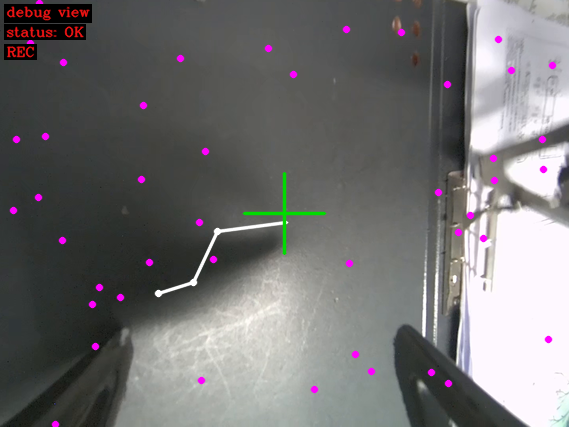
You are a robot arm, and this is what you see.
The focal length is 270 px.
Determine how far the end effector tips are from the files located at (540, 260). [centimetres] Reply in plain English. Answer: 31 cm in a straight line.
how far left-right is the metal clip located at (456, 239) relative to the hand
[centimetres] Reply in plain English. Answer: About 14 cm right, I think.
